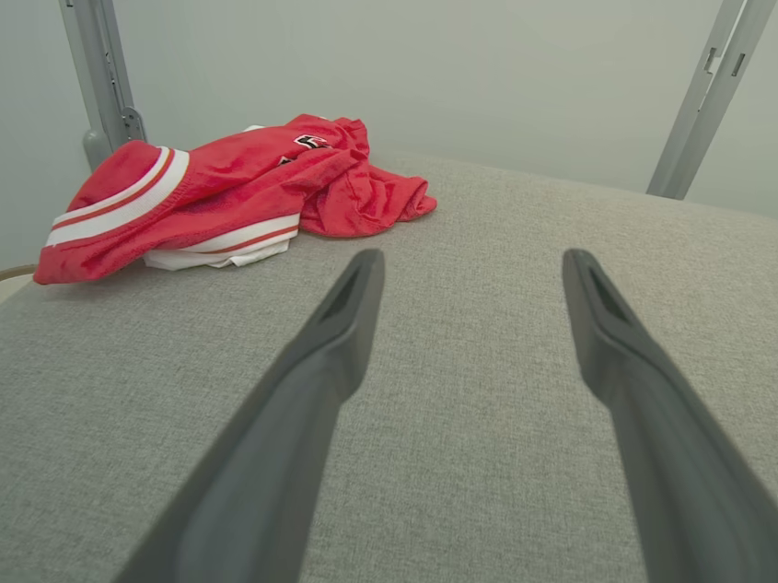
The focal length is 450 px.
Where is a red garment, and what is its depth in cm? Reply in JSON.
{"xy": [209, 205], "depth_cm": 31.2}
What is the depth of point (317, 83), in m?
0.78
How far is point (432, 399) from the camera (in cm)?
24.2
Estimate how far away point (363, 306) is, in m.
0.09
